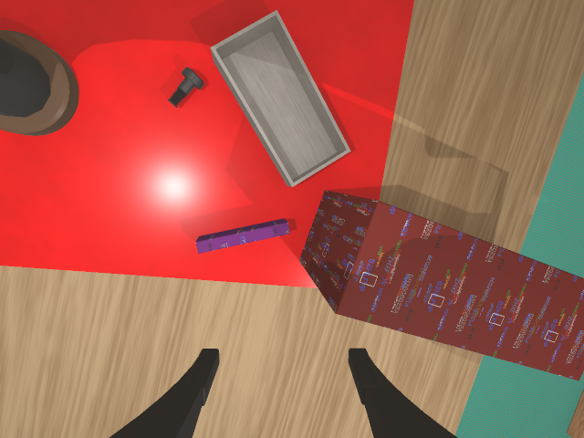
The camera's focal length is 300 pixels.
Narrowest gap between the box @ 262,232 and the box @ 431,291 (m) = 0.029
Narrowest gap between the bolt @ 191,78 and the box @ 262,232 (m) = 0.138
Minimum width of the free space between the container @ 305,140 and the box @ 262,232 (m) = 0.038
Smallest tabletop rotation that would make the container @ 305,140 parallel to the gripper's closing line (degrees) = 59
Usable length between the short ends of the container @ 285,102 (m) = 0.146
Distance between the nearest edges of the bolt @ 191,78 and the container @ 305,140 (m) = 0.021
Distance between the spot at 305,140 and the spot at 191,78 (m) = 0.133
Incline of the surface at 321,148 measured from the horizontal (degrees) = 0
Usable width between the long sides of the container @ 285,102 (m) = 0.067
